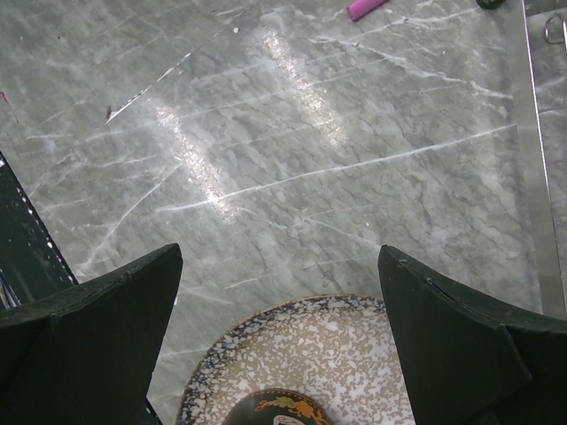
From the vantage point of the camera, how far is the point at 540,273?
0.862 ft

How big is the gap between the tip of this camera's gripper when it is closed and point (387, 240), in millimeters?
156

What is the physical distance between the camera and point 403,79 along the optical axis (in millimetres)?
280

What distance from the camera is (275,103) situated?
0.297 meters

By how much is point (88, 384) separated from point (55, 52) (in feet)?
1.183

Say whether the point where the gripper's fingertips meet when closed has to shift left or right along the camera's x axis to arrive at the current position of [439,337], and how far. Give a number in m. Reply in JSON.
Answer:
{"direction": "right", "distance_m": 0.044}

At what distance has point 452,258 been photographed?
0.273 meters

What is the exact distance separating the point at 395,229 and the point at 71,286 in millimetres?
299

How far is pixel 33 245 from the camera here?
331 mm

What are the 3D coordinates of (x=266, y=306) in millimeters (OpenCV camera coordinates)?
(-20, 82, 296)

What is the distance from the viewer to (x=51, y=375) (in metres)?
0.071

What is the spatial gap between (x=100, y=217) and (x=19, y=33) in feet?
0.660

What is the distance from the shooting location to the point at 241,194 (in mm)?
300

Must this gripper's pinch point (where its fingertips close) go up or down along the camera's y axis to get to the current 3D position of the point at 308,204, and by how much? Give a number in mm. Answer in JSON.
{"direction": "up", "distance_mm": 23}

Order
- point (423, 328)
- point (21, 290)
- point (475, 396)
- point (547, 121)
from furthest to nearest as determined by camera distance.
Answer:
point (21, 290) > point (547, 121) > point (423, 328) > point (475, 396)

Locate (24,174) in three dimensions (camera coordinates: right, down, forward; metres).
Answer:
(-0.258, -0.035, 0.335)

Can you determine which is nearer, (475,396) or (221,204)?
(475,396)

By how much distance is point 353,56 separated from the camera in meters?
0.287

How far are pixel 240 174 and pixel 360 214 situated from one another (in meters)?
0.107

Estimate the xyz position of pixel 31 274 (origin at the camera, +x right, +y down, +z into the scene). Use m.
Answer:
(-0.247, 0.061, 0.330)

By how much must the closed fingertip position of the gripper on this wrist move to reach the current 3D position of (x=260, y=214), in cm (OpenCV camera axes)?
(-2.0, -1.5, 14.8)

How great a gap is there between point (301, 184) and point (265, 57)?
11.5 cm

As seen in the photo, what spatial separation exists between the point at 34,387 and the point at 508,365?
0.290ft

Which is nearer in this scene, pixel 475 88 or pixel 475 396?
pixel 475 396

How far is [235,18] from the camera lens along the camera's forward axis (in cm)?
30.3

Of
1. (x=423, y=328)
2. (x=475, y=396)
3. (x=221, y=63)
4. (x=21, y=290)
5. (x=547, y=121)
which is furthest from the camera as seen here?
(x=21, y=290)

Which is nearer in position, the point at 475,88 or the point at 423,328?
the point at 423,328
